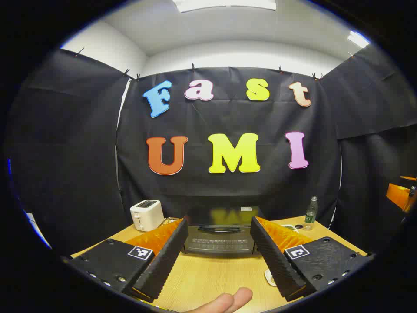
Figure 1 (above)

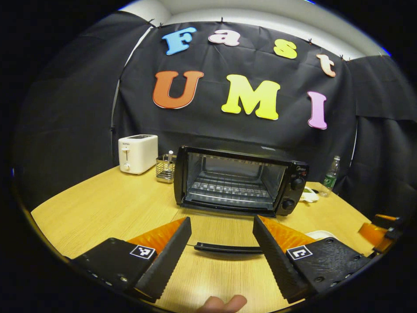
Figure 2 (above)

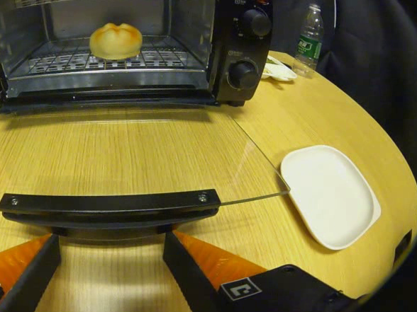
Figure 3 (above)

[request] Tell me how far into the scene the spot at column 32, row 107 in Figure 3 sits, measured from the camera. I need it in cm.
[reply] 18.0 centimetres, roughly.
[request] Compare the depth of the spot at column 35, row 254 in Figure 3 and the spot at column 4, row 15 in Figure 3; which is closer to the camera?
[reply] The closer one is the spot at column 35, row 254 in Figure 3.
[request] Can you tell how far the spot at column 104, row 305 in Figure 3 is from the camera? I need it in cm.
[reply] 9.8 centimetres, roughly.
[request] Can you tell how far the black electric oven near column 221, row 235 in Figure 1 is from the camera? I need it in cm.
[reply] Roughly 37.5 centimetres.
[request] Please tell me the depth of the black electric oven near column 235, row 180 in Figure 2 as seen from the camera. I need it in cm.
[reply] It's roughly 46.1 centimetres from the lens.
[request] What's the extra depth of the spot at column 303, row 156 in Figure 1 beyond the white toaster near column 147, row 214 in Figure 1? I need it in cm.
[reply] Around 19.8 centimetres, I think.
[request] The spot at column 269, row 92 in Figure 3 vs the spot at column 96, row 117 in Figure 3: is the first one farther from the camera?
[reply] yes
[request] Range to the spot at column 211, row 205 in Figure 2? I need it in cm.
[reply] The spot at column 211, row 205 in Figure 2 sits about 32.6 centimetres away.
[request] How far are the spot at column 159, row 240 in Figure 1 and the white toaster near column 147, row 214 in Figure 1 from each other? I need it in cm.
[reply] Around 57.6 centimetres, point to point.
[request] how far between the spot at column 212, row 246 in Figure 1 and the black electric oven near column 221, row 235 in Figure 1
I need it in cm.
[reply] Estimated: 7.7 centimetres.
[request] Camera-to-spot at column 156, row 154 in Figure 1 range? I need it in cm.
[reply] It's 87.9 centimetres away.
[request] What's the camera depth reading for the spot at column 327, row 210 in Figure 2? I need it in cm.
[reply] The depth is 30.9 centimetres.
